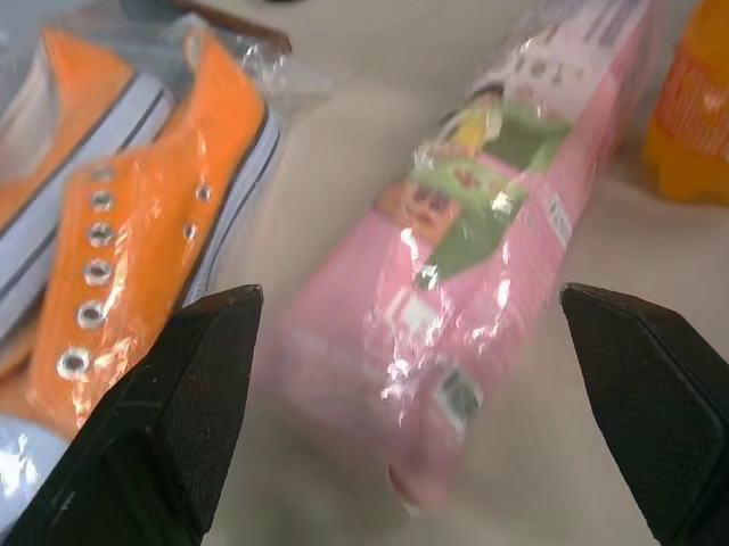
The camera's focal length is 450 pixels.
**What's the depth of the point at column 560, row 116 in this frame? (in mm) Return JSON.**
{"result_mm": 170}

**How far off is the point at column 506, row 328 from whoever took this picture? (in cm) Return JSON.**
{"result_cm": 14.3}

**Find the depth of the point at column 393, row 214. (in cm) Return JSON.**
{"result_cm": 15.5}

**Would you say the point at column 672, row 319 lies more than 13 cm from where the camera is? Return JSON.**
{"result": false}

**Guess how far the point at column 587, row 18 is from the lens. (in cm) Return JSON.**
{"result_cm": 20.0}

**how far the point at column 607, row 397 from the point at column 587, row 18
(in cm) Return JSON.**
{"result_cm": 18.9}

